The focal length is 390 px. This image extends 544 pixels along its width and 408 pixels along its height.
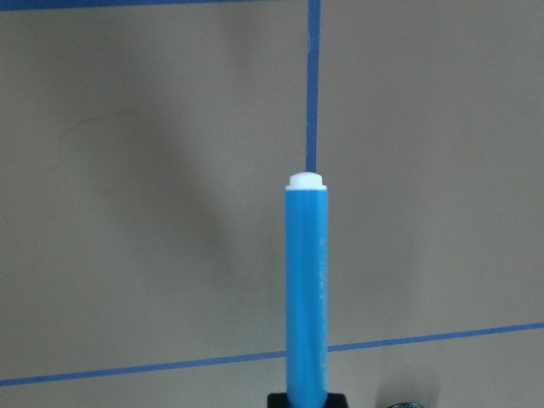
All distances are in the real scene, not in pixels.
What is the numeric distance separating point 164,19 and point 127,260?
23.7 centimetres

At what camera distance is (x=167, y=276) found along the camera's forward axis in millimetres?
422

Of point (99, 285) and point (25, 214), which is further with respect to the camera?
point (99, 285)

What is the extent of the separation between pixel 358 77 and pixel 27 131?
295 millimetres

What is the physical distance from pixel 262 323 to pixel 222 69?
11.37 inches

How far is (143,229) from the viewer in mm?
394

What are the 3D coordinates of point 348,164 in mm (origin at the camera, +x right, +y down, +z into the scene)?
(75, -38, 386)

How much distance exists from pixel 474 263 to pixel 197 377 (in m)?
0.36

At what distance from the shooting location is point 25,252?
1.285 feet

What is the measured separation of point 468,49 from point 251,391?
463 mm

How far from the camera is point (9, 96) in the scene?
32.7cm

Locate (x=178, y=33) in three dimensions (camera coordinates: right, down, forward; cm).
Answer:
(-7.6, -13.8, 32.0)

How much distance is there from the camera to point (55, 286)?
1.353ft

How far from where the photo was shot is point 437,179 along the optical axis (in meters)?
0.40

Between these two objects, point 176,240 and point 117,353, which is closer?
point 176,240

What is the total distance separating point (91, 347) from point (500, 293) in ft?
1.62

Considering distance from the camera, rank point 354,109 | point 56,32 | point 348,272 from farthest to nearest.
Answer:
point 348,272 > point 354,109 > point 56,32

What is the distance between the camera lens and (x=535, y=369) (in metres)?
0.55

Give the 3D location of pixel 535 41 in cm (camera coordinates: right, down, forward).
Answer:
(23.8, -14.6, 35.2)

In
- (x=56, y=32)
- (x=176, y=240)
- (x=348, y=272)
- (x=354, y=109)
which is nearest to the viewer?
(x=56, y=32)

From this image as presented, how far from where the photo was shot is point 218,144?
1.195 ft

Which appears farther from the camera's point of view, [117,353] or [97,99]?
[117,353]

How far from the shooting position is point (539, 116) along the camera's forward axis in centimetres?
38.4
